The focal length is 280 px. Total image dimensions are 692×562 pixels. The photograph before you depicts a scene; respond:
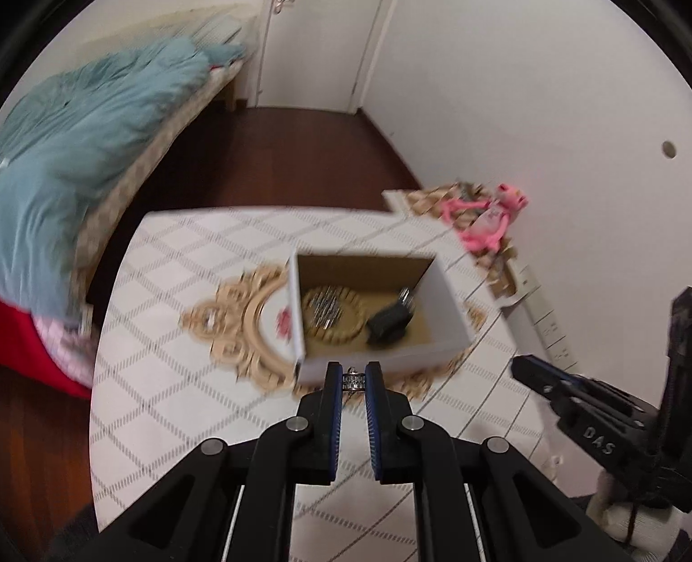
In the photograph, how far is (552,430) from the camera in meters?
0.588

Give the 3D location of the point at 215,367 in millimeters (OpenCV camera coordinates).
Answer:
(-137, 89, 255)

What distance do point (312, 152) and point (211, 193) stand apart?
2.230ft

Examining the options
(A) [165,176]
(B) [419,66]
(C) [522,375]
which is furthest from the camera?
(B) [419,66]

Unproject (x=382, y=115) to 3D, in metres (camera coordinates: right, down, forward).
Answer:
(0.254, -1.193, 1.725)

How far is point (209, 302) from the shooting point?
299 mm

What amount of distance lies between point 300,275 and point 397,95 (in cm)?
173.0

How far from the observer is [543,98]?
565 mm

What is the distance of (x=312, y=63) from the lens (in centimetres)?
168.9

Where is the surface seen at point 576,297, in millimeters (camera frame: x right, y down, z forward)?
(640, 34, 573)

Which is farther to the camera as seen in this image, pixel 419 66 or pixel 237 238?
pixel 419 66

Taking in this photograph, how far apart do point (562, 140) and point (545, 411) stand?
0.834 metres

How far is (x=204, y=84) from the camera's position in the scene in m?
0.847

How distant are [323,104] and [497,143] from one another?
174.7cm

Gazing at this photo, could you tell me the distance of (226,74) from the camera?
1.098 m

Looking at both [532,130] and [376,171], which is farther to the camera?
[376,171]

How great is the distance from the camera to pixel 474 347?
1.131 feet

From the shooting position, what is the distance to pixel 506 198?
0.737 metres

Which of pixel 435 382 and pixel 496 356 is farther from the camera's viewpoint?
pixel 496 356

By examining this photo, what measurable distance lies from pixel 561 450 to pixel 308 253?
91.6 cm

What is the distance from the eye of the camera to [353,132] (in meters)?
1.831

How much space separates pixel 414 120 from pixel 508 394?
4.873 feet

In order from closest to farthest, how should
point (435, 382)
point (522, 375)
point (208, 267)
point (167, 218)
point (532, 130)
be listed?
1. point (522, 375)
2. point (435, 382)
3. point (208, 267)
4. point (167, 218)
5. point (532, 130)
